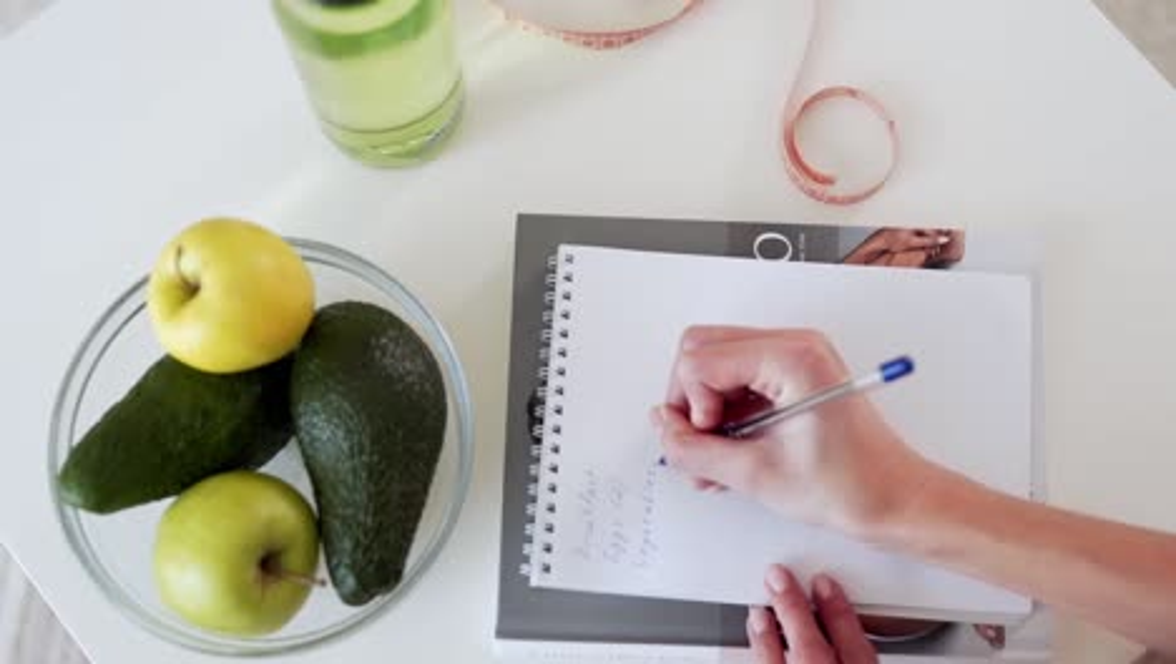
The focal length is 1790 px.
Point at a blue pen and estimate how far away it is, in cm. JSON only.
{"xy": [817, 398], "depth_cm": 73.1}
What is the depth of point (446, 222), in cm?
85.0
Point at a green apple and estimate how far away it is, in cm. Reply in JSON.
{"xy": [237, 554], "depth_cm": 72.9}
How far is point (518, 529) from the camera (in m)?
0.807
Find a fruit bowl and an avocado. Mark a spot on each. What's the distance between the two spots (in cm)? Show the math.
Fruit bowl: pixel (134, 526), depth: about 78.6 cm
Avocado: pixel (368, 438), depth: about 74.6 cm
Gap in the image plane: about 11.5 cm
Depth gap = 78.6 - 74.6 = 4.0 cm
Total distance = sqrt(gap in the image plane^2 + depth gap^2) = sqrt(11.5^2 + 4.0^2) = 12.2 cm
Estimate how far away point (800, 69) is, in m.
0.875
